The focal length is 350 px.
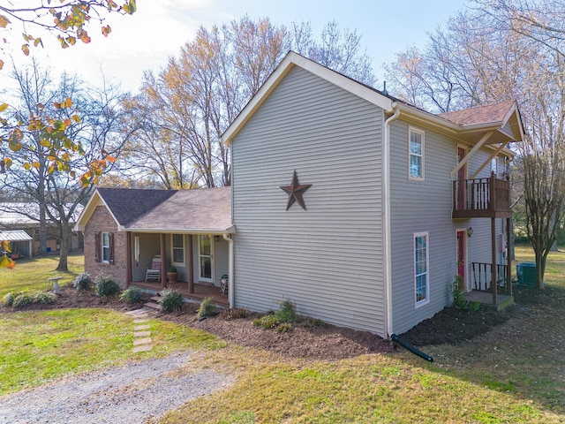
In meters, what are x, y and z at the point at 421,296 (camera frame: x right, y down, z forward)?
(3.60, 2.19, 9.10)

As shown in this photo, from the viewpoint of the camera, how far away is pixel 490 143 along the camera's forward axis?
1132 cm

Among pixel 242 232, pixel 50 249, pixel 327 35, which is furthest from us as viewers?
pixel 50 249

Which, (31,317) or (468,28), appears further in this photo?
(468,28)

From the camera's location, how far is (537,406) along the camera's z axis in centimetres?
523

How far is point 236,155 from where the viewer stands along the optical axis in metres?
11.0

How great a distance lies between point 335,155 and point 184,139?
20.7m

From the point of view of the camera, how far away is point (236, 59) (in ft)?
81.3

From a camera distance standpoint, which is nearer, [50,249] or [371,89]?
[371,89]

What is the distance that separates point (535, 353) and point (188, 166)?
26.1 m

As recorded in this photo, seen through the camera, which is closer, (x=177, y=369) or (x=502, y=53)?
(x=177, y=369)

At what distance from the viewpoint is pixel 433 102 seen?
2423cm

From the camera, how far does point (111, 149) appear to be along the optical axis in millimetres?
24156

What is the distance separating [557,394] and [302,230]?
5.88m

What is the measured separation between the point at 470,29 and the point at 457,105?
9.72 meters

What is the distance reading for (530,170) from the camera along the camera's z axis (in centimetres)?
1338

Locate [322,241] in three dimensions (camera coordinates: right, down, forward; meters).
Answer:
(1.02, 0.75, 8.89)

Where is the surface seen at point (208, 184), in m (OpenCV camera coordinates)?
(-5.81, -2.19, 27.67)

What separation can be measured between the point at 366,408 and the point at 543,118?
13.0m

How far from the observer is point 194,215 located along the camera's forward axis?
13.3m

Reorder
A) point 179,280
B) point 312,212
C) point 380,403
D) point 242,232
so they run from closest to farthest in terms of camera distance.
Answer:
point 380,403 → point 312,212 → point 242,232 → point 179,280

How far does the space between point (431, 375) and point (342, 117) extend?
230 inches

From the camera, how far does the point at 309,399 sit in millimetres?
5457
